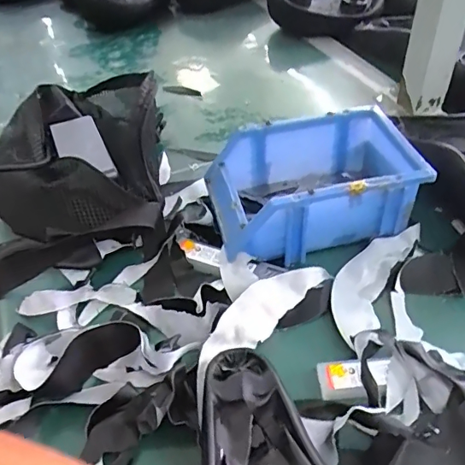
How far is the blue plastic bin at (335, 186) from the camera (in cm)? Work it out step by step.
Endpoints: (217, 221), (433, 167)
Real size: about 20.7 cm
Size in pixels = sqrt((433 - 217)^2 + (221 - 167)^2) = 223 px
Focal length: about 480 px
Depth = focal length * real size / size in pixels = 480 * 20.7 / 223 = 44.6 cm
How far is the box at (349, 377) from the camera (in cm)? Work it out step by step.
Endpoints: (317, 380), (386, 375)
Real size: about 4.9 cm
Size in pixels = sqrt((386 - 317)^2 + (380 - 375)^2) = 69 px
Depth = focal length * real size / size in pixels = 480 * 4.9 / 69 = 34.1 cm
